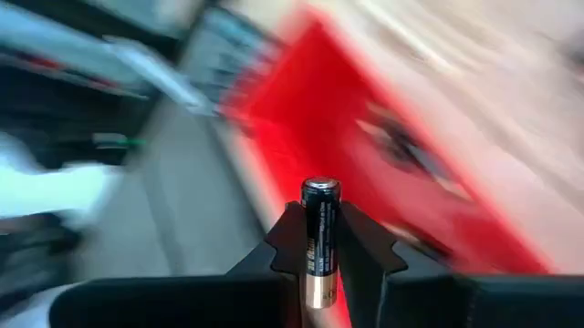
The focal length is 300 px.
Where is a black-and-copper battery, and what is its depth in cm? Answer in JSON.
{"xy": [321, 188], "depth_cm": 9.4}
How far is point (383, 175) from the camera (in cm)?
25.8
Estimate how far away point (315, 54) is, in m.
0.24
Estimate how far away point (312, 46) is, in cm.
22.9
